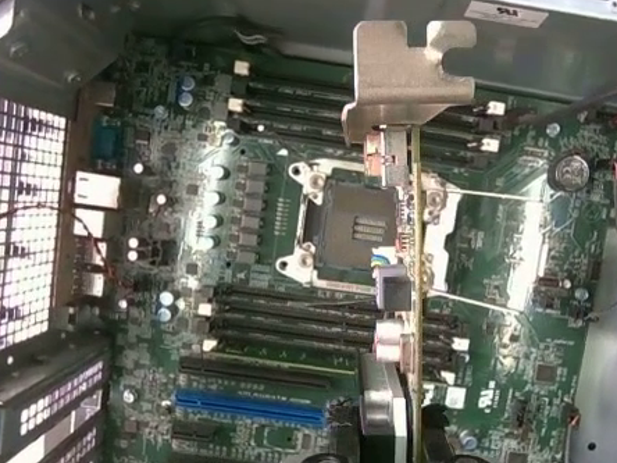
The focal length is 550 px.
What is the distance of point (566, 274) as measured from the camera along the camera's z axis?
317 millimetres

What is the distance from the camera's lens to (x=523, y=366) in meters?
0.322

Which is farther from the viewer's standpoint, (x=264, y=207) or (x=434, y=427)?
(x=264, y=207)

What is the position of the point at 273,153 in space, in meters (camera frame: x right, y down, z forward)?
(-0.020, -0.045, 0.325)

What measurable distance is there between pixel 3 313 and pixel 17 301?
1.1 centimetres

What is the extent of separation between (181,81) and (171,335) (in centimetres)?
14.8

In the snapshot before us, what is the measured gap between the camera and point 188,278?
1.087 feet

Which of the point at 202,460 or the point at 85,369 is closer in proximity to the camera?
the point at 85,369

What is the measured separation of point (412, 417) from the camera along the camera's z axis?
0.438 ft

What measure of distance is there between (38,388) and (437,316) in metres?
0.210

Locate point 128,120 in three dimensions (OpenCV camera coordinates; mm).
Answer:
(-103, -64, 330)

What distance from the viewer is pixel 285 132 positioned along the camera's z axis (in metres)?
0.322

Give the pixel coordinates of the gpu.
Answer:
(398, 324)

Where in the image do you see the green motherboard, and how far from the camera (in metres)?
(264, 241), 0.327 metres

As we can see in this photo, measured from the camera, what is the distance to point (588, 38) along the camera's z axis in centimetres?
21.2

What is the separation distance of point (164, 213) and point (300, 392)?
13.4cm

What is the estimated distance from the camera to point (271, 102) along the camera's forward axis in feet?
1.053

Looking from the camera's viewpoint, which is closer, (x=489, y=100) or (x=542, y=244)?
(x=542, y=244)

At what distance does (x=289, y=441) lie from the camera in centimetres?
33.2
